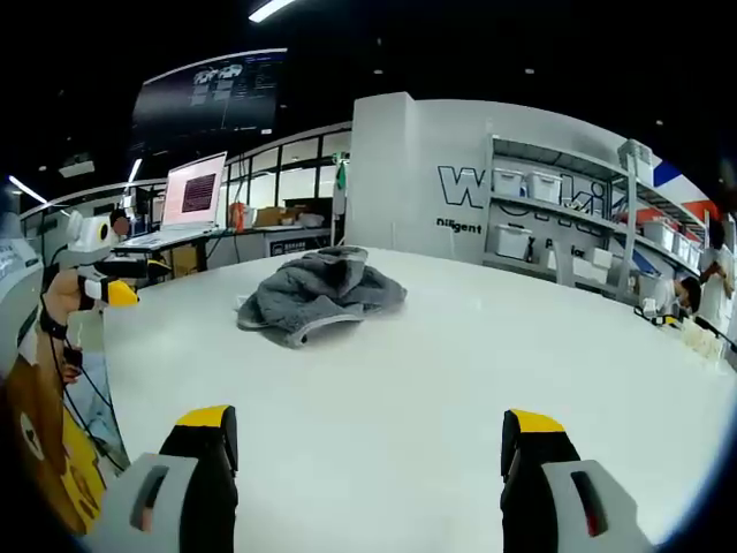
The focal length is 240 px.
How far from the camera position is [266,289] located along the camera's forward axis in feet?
1.157

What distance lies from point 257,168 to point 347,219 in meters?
3.077

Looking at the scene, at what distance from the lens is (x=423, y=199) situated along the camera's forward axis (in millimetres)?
2731

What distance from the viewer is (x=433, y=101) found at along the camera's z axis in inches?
90.43

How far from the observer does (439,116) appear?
2331 mm

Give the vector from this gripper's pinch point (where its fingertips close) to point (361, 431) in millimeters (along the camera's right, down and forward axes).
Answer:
(-20, 60, 55)

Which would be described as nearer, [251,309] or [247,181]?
[251,309]

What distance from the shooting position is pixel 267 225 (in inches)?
111.04

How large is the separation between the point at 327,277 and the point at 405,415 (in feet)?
0.826

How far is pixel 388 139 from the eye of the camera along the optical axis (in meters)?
2.480

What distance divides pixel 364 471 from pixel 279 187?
4914mm

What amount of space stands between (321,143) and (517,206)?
3.230 meters

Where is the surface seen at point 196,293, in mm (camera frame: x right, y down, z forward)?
(-409, -5, 464)

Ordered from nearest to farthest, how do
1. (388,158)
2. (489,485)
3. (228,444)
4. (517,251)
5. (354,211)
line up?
(228,444) → (489,485) → (517,251) → (388,158) → (354,211)

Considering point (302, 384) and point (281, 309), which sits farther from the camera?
point (281, 309)

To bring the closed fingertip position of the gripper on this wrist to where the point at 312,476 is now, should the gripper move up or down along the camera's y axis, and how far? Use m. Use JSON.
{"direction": "down", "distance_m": 0.073}

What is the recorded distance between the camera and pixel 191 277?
1.945 feet

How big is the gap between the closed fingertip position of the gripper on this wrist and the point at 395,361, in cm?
16.6

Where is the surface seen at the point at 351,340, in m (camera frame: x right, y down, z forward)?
(-0.026, 0.063, 0.333)

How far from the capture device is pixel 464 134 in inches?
89.52

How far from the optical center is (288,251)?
243.9 centimetres

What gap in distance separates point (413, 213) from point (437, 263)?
1949 millimetres

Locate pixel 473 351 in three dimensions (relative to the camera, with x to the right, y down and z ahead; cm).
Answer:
(14.6, 8.0, 31.6)

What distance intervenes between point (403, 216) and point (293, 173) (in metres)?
2.589

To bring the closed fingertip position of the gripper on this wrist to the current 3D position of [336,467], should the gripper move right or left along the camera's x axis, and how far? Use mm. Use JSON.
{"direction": "left", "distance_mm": 36}

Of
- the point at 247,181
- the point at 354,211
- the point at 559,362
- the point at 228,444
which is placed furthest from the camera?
the point at 247,181

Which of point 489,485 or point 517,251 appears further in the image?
point 517,251
